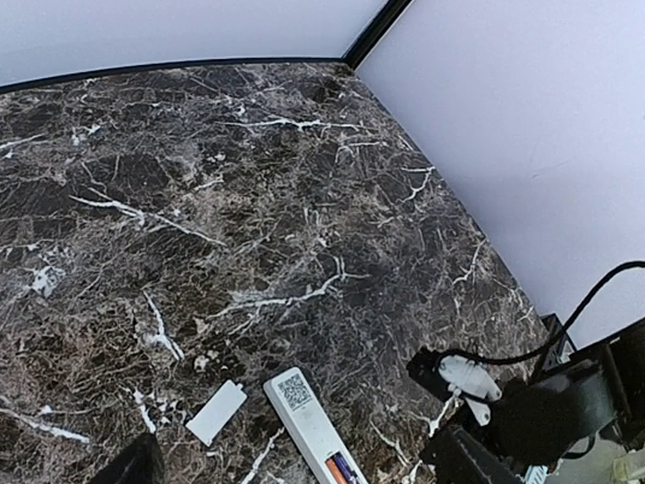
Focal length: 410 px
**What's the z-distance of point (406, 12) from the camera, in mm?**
approx. 793 mm

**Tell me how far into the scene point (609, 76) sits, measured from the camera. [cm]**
approx. 58.4 cm

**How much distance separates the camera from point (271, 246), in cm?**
approx. 46.3 cm

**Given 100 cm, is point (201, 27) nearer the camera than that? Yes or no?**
yes

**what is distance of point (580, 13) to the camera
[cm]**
approx. 57.6 cm

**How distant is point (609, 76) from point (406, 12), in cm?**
approx. 44.5 cm

